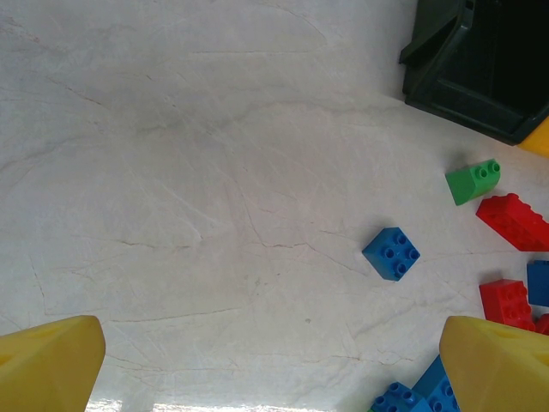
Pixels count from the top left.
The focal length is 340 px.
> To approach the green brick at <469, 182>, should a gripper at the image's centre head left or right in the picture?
Right
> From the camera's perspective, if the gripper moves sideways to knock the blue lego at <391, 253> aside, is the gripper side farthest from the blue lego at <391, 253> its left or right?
Left
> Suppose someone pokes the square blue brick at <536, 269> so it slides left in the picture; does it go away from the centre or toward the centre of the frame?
Toward the centre
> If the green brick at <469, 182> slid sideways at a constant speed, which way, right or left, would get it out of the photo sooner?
Right
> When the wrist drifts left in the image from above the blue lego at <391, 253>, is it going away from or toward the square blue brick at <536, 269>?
Away from
